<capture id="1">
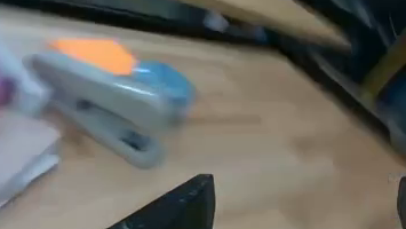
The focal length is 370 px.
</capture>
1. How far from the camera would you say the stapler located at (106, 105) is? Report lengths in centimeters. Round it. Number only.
31
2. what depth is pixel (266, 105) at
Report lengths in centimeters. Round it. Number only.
49
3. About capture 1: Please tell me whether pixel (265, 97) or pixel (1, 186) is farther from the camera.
pixel (265, 97)
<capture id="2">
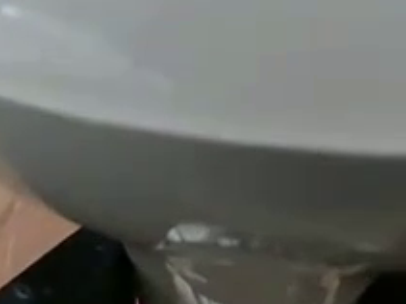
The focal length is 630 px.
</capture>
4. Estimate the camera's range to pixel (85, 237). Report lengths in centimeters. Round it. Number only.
9
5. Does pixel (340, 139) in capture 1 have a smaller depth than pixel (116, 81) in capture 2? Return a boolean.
False
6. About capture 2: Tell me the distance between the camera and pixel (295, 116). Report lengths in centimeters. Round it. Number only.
5
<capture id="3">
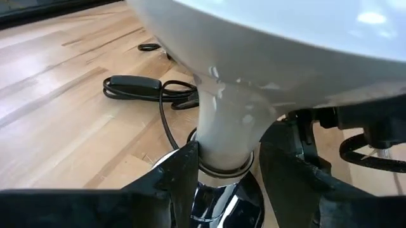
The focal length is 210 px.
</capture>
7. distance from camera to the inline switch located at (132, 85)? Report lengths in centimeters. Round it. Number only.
24
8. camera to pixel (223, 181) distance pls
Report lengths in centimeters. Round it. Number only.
11
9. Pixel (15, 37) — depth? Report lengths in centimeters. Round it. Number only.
31
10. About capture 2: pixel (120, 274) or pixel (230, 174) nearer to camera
pixel (230, 174)
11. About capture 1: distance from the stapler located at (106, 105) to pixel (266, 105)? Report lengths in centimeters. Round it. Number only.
24
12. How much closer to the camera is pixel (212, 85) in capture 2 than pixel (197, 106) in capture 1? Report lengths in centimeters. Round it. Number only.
35
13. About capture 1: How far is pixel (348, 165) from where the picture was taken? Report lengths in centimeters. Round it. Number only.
44
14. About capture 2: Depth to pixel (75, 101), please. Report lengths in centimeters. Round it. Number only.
5
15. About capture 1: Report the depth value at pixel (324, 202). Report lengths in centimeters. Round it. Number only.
35
